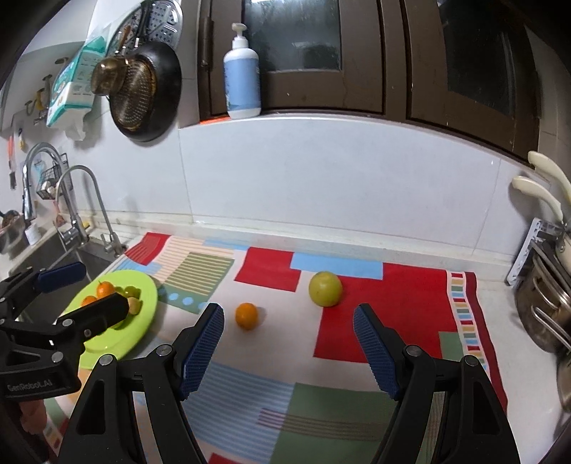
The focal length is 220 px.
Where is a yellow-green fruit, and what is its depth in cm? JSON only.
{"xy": [326, 289], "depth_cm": 28.8}
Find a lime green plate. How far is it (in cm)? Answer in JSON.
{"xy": [117, 340], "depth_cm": 22.6}
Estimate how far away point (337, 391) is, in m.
0.198
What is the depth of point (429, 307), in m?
0.281
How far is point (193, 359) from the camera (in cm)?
7.2
